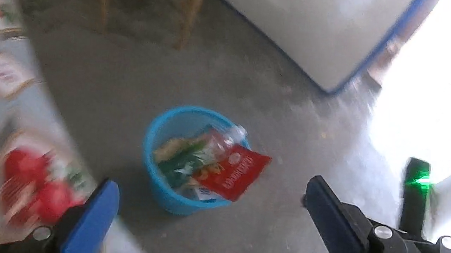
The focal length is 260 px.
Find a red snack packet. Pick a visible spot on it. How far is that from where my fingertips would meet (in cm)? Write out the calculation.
Where the fingertips would meet: at (213, 180), depth ≈ 13.1 cm
Red snack packet: at (229, 177), depth ≈ 53.9 cm
Forward = object depth − fingertip depth = 53.9 − 13.1 = 40.8 cm
Right of the fingertips ≈ 3.4 cm
Down from the fingertips ≈ 10.4 cm
Distance = √(forward² + right² + down²) = √(40.8² + 3.4² + 10.4²) = 42.2 cm
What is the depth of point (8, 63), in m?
0.219
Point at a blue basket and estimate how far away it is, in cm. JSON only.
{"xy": [187, 122], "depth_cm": 63.2}
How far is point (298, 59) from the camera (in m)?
1.312
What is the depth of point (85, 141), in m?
0.682
